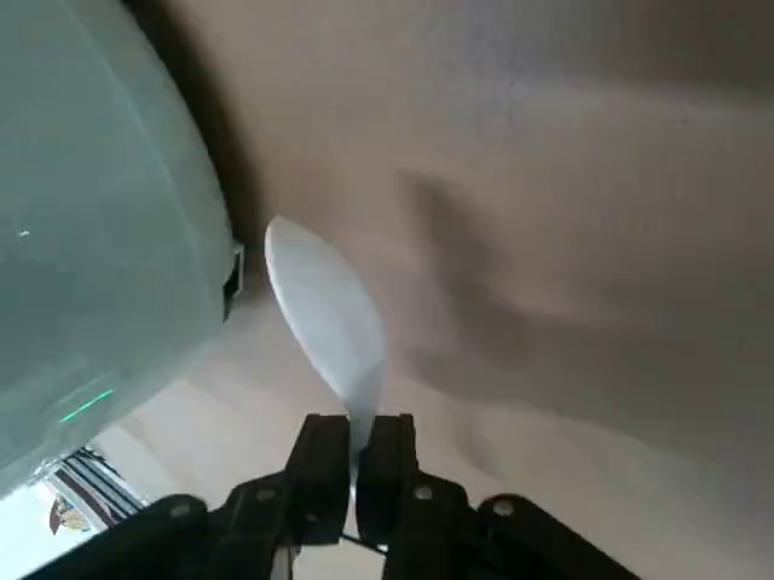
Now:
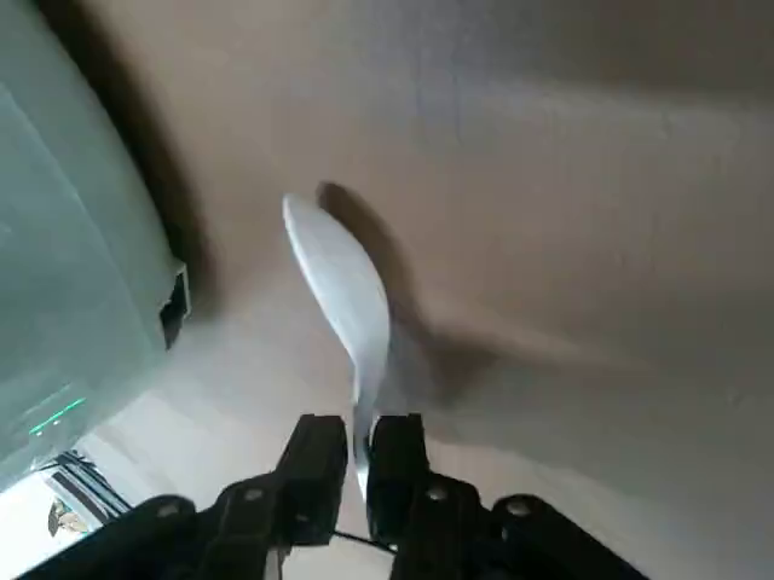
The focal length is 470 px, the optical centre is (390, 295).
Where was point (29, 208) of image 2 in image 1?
[130, 188]
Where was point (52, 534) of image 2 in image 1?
[53, 532]
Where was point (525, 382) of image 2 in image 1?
[555, 344]
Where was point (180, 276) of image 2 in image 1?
[238, 255]
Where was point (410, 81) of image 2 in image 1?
[472, 84]
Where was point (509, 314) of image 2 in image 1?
[545, 282]
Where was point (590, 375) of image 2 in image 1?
[614, 334]
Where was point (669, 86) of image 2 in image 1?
[686, 89]
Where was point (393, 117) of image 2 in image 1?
[455, 114]
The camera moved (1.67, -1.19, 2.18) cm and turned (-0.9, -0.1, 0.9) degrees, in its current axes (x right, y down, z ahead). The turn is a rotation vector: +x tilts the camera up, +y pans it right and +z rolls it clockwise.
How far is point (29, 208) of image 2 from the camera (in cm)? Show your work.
Same point in image 1: (130, 188)
Lens distortion: small
With the camera's turn undone = (130, 188) rotated by (0.9, 0.1, -0.9) degrees = (128, 184)
Shift in x = 128 - 29 = 99 px
Pixels from centre = 128 - 390 = -262 px
Depth = (focal length * move right - pixels from centre * move ahead) / shift = (470 * 1.67 - (-262) * 2.18) / 99 = (784.9 - (-571.16)) / 99 = 1356.06 / 99 = 13.7 cm
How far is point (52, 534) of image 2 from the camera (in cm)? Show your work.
Same point in image 1: (53, 532)
Lens distortion: small
With the camera's turn undone = (53, 532) rotated by (0.9, 0.1, -0.9) degrees = (61, 528)
Shift in x = 61 - 52 = 9 px, too small to triangulate
Estimated depth ~ 185.8 cm
